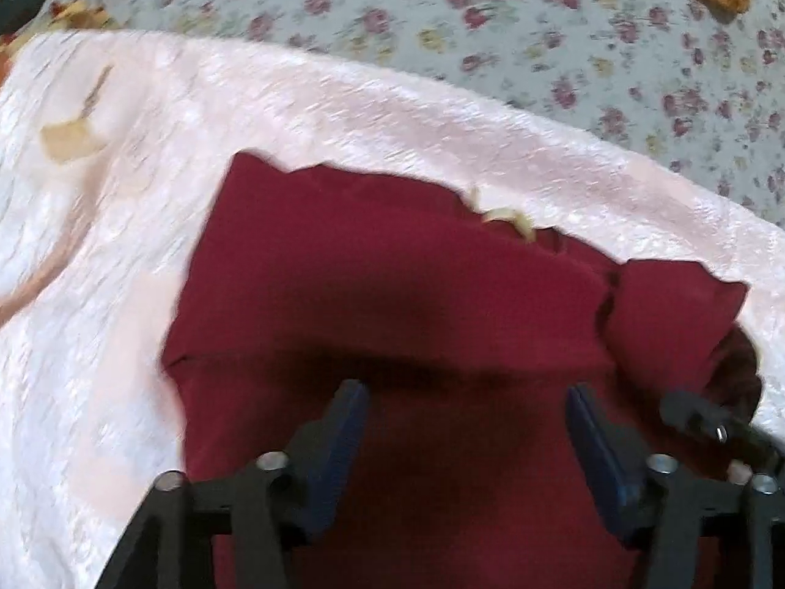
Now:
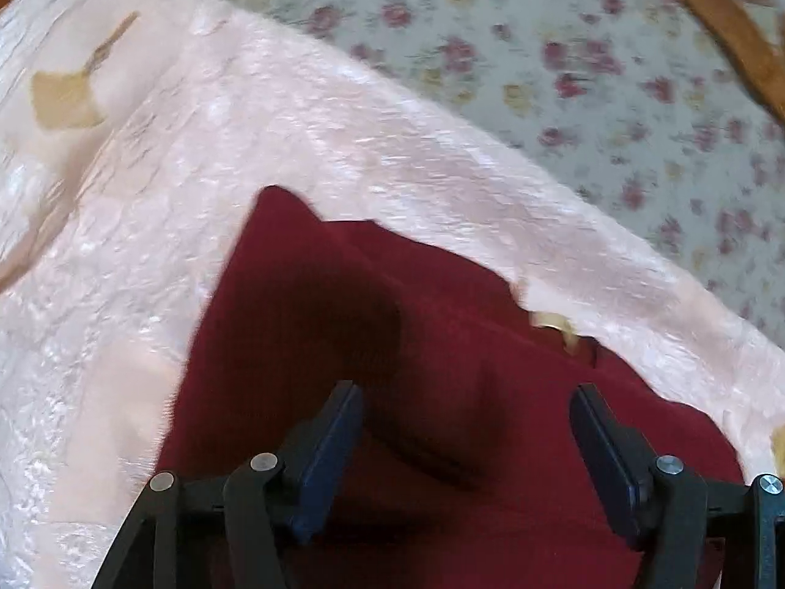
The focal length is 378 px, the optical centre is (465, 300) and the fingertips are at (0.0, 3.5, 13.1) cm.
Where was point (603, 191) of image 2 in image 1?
[531, 96]
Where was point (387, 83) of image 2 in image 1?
[320, 58]
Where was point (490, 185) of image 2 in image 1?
[420, 112]
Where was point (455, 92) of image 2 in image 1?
[378, 49]
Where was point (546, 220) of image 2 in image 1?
[478, 130]
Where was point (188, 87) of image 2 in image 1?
[166, 106]
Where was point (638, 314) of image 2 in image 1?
[599, 201]
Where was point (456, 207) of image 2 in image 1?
[397, 138]
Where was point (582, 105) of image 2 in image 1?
[493, 30]
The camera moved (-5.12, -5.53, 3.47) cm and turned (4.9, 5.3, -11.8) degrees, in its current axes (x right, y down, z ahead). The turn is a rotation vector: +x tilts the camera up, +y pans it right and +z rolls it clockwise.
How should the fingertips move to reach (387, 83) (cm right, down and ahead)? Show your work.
Match in image 1: (320, 58)
Lens distortion: too large to triangulate
Depth ≈ 22.4 cm
Right of the camera ≈ -5.3 cm
Down from the camera ≈ -14.8 cm
Offset = (right, down, depth) - fingertips = (-5.3, -14.8, 22.4) - (0.0, 3.5, 13.1) = (-5.3, -18.3, 9.3) cm
Would closing now pinch that exact spot? no
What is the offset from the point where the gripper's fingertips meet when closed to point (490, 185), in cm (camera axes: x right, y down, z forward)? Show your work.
Match in image 1: (420, 112)
Lens distortion: significant, but it mostly cancels in the depth
With the camera's turn undone = (420, 112) rotated by (-4.9, -5.3, 11.8) degrees = (422, 140)
Shift in x = 422 - 490 = -68 px
Pixels from centre = 422 - 465 = -43 px
Depth = (focal length * move right - pixels from centre * move ahead) / shift = (378 * (-5.12) - (-43) * 3.47) / (-68) = (-1935.36 - (-149.21)) / (-68) = -1786.15 / (-68) = 26.3 cm
Right of the camera ≈ 1.8 cm
Down from the camera ≈ -8.3 cm
Offset = (right, down, depth) - fingertips = (1.8, -8.3, 26.3) - (0.0, 3.5, 13.1) = (1.8, -11.8, 13.2) cm
Would closing now pinch that exact spot? no
